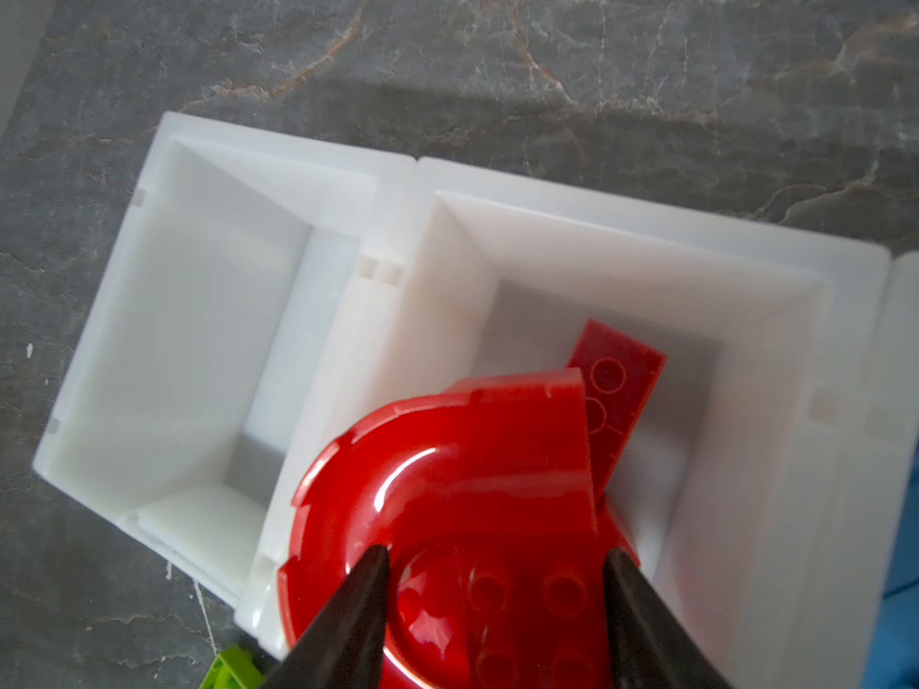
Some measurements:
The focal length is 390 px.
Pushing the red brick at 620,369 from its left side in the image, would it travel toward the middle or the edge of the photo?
The edge.

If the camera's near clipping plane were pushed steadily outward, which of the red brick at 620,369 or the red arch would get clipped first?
The red arch.

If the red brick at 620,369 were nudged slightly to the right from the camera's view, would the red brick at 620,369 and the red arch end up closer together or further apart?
Further apart.

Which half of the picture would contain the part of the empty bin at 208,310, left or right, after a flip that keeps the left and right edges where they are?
Left.

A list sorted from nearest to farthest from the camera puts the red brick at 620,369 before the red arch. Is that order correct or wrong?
Wrong.

